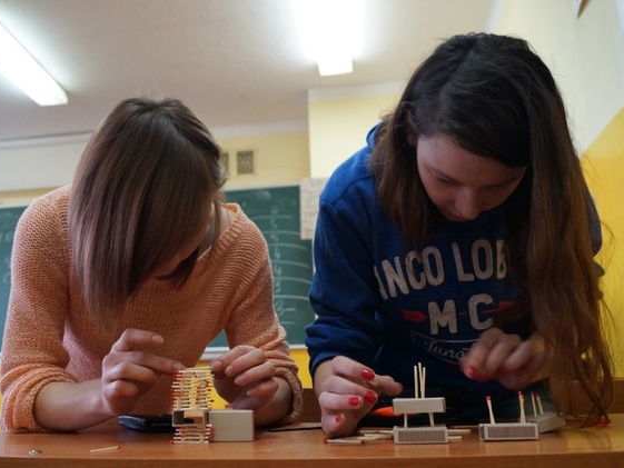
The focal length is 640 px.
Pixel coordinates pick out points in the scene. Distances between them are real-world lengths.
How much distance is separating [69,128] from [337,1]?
2.11m

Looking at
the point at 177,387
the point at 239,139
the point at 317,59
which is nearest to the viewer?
the point at 177,387

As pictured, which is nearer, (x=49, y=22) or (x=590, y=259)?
(x=590, y=259)

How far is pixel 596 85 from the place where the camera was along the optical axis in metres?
1.72

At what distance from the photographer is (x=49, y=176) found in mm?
4177

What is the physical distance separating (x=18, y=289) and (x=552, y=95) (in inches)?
31.7

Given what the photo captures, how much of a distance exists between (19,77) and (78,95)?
1.24 feet

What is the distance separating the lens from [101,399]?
2.76 ft

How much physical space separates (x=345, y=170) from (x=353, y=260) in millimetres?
146

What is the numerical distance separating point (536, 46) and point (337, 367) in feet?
6.32

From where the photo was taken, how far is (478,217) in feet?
3.15

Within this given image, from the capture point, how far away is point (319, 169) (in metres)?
3.75

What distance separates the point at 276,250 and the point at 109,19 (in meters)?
1.58

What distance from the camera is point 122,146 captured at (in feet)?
2.85

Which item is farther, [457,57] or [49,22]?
[49,22]

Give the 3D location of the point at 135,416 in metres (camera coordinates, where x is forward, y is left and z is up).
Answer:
(0.88, 0.25, -0.25)

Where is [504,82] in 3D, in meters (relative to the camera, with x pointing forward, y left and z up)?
(0.79, -0.23, 0.18)

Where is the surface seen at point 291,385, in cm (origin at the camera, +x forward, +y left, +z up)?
(101, 3, -24)

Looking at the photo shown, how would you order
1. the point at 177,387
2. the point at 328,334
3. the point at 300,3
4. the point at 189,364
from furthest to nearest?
the point at 300,3
the point at 189,364
the point at 328,334
the point at 177,387

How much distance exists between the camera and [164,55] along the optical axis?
3257 mm

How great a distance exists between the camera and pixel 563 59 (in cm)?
201

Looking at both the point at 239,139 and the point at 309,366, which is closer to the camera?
the point at 309,366

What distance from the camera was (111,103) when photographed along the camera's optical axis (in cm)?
378
